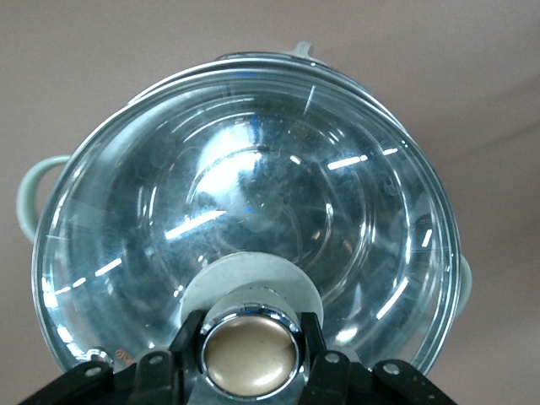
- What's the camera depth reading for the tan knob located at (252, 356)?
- around 137 mm
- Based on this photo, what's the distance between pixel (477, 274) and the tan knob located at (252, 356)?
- around 331 mm
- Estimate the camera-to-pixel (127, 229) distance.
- around 217 mm
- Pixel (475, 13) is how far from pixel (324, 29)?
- around 146 mm
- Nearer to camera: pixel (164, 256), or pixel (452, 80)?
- pixel (164, 256)
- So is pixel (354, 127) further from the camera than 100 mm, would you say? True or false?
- true
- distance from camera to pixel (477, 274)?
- around 366 mm
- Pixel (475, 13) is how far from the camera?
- around 310 mm
